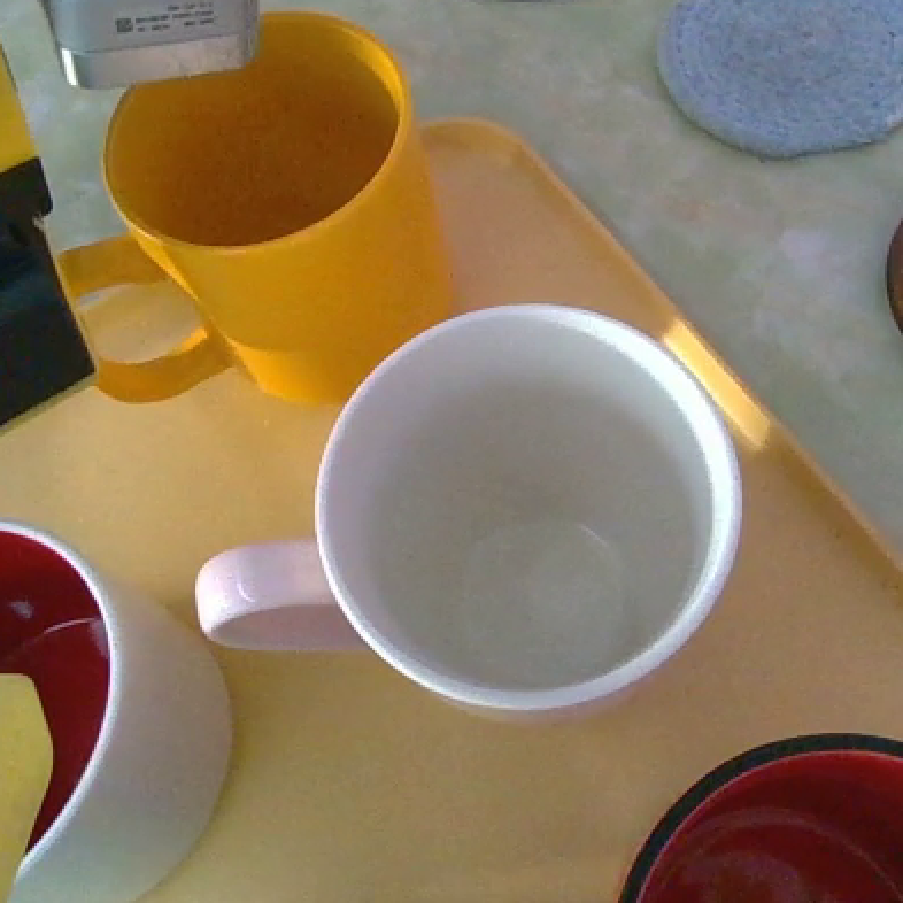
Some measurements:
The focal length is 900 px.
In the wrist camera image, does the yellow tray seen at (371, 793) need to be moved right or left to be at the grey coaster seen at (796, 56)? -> right
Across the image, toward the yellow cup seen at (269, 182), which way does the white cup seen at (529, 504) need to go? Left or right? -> left
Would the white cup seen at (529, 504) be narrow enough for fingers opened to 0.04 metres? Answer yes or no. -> No.
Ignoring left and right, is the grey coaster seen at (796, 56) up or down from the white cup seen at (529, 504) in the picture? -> up
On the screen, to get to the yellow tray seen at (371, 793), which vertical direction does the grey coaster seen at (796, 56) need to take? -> down
